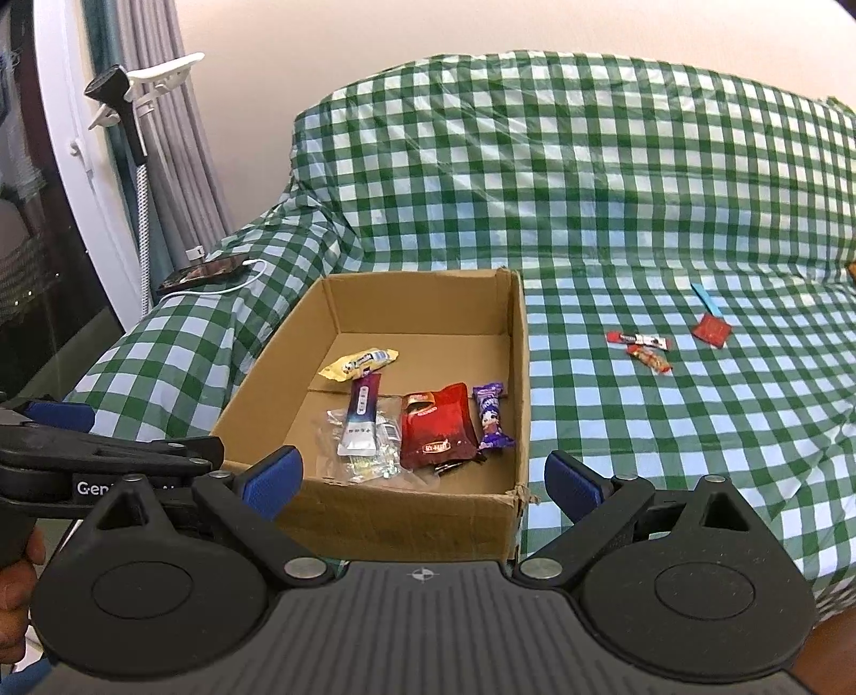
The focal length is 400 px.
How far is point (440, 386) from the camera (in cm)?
50.7
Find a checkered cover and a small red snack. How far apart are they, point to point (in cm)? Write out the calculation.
Checkered cover: at (622, 182), depth ≈ 65.5 cm
Small red snack: at (438, 433), depth ≈ 41.1 cm
Difference in the image plane ≈ 56.0 cm
Depth difference = 65.5 - 41.1 = 24.4 cm
Straight-line distance = sqrt(difference in the image plane^2 + depth difference^2) = sqrt(56.0^2 + 24.4^2) = 61.1 cm
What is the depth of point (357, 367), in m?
0.498
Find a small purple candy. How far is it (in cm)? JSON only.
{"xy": [486, 394], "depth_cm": 44.9}
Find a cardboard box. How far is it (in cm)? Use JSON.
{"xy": [453, 326], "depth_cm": 58.1}
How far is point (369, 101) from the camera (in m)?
0.697
